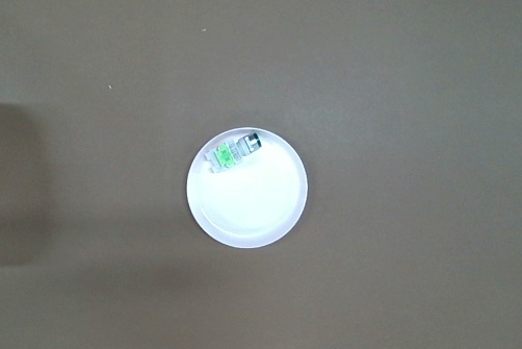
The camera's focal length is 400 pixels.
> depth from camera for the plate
64 centimeters.
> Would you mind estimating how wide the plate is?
19 centimeters.
